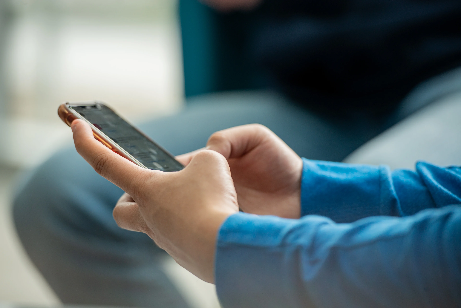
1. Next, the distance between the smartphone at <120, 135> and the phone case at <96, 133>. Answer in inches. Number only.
1.2
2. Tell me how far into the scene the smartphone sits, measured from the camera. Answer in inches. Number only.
21.5
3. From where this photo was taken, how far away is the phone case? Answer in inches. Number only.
20.5
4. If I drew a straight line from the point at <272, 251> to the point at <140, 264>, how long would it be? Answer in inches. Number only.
15.4
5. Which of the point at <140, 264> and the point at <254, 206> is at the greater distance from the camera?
point at <140, 264>
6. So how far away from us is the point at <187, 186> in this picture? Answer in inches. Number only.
18.3
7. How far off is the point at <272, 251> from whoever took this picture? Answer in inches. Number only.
17.0
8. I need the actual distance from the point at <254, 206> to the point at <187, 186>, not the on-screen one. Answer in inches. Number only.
5.8
